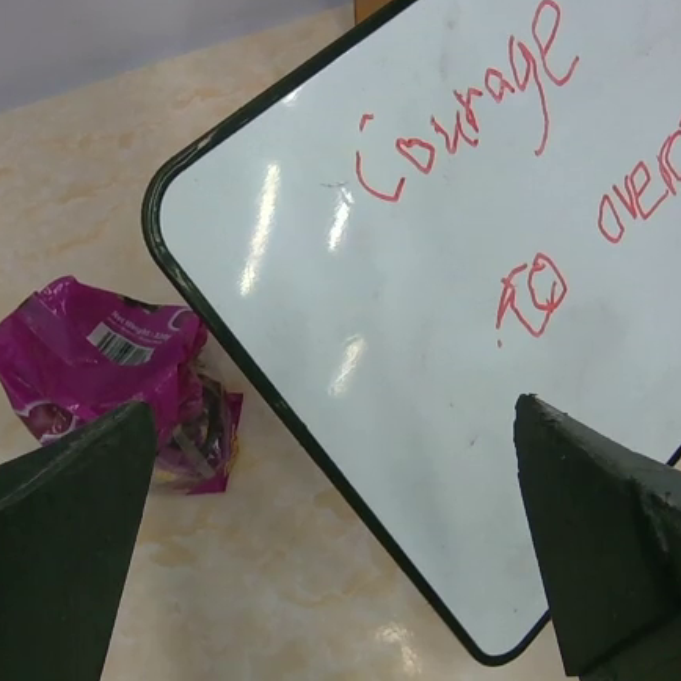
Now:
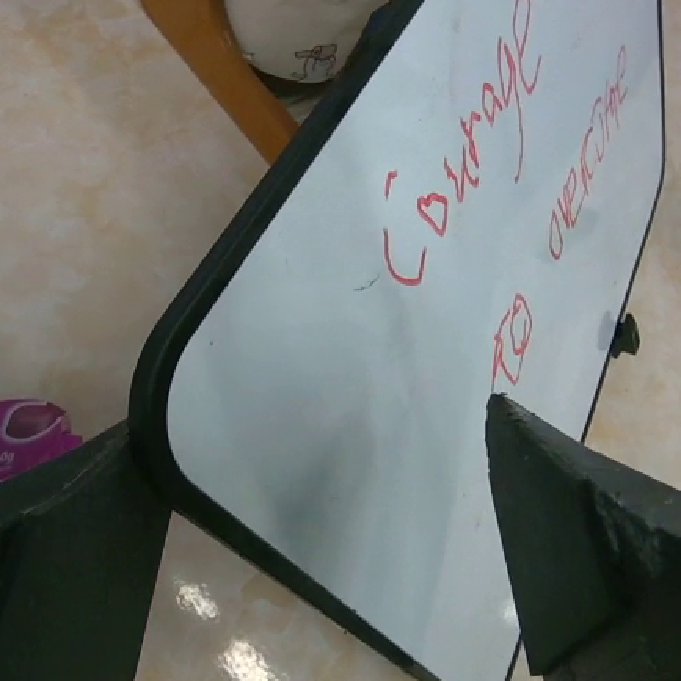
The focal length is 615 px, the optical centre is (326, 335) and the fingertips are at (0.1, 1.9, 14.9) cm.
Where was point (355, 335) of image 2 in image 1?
[320, 220]
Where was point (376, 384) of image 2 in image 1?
[340, 263]
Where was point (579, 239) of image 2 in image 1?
[659, 235]
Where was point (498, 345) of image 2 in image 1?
[507, 289]
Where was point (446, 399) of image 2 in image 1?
[427, 302]
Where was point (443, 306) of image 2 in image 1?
[425, 227]
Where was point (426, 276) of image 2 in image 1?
[403, 198]
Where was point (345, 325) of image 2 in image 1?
[311, 210]
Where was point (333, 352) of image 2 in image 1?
[297, 224]
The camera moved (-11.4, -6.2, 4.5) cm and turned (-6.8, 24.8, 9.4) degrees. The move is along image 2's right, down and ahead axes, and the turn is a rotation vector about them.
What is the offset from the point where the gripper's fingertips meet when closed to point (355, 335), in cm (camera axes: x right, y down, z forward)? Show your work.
Same point in image 1: (320, 220)
Lens distortion: small
Corrected for the turn = (320, 220) rotated by (6.8, -24.8, -9.4) degrees = (1, 150)
Disparity in x = 1 − 355 = -354 px
Pixels from centre = 1 − 326 = -325 px
Depth = (focal length × move right − pixels from centre × move ahead) / disparity = (615 × (-11.4) − (-325) × 4.5) / (-354) = (-7011 − (-1462.5)) / (-354) = -5548.5 / (-354) = 15.7 cm
Right of the camera = (x − centre x) × depth / focal length = (355 − 326) × 15.7 / 615 = 0.7 cm
Down from the camera = (y − centre y) × depth / focal length = (335 − 335) × 15.7 / 615 = 0.0 cm
From the fingertips = (right, down, depth) − fingertips = (0.7, 0.0, 15.7) − (0.1, 1.9, 14.9) = (0.6, -1.9, 0.8) cm
Would the fingertips close on that exact spot? no
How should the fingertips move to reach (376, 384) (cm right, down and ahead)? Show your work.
Same point in image 1: (340, 263)
Lens distortion: small
Corrected for the turn = (340, 263) rotated by (6.8, -24.8, -9.4) degrees = (36, 198)
Disparity in x = 36 − 376 = -340 px
Pixels from centre = 36 − 326 = -290 px
Depth = (focal length × move right − pixels from centre × move ahead) / disparity = (615 × (-11.4) − (-290) × 4.5) / (-340) = (-7011 − (-1305)) / (-340) = -5706 / (-340) = 16.8 cm
Right of the camera = (x − centre x) × depth / focal length = (376 − 326) × 16.8 / 615 = 1.4 cm
Down from the camera = (y − centre y) × depth / focal length = (384 − 335) × 16.8 / 615 = 1.3 cm
From the fingertips = (right, down, depth) − fingertips = (1.4, 1.3, 16.8) − (0.1, 1.9, 14.9) = (1.3, -0.6, 1.9) cm
Would the fingertips close on that exact spot? no
